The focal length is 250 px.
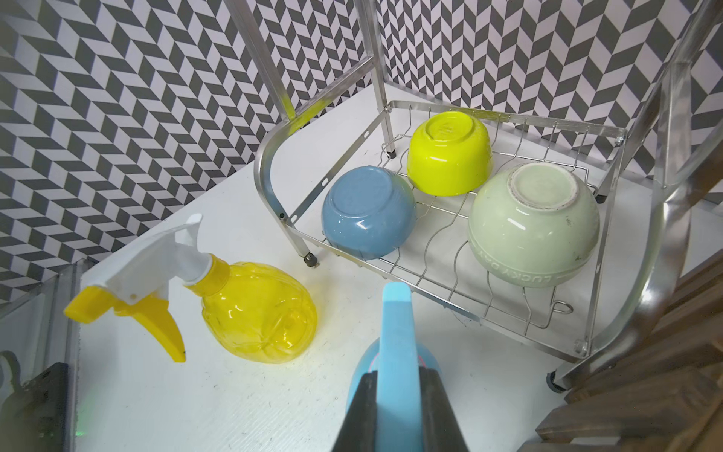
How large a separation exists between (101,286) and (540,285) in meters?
0.311

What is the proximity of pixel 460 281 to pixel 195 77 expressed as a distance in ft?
1.747

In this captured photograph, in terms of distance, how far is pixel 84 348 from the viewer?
0.355 metres

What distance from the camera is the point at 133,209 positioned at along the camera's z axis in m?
0.473

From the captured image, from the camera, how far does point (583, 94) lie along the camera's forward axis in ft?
1.138

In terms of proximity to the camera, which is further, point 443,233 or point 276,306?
point 443,233

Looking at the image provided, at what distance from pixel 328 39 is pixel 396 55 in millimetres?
155

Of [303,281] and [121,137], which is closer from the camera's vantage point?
[303,281]

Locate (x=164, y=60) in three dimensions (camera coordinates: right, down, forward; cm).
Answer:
(-33.2, -25.7, 40.6)

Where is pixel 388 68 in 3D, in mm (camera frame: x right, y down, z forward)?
(42, -354, 587)

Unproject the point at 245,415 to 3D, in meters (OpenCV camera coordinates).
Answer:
(-0.133, 0.181, 0.268)

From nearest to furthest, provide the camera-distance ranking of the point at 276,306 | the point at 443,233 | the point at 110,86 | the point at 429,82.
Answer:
the point at 276,306
the point at 443,233
the point at 110,86
the point at 429,82

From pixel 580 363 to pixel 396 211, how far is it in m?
0.187

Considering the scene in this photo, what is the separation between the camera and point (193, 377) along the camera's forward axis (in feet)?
0.989

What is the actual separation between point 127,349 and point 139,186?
274 millimetres

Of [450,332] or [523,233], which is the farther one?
[450,332]

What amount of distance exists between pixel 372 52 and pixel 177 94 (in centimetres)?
35.3

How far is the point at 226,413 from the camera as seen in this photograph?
0.272 m

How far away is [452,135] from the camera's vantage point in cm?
29.9

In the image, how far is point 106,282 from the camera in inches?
5.69

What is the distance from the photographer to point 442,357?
10.11 inches

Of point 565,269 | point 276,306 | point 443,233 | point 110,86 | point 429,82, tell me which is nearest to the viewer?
point 565,269

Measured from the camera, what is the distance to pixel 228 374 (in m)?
0.295
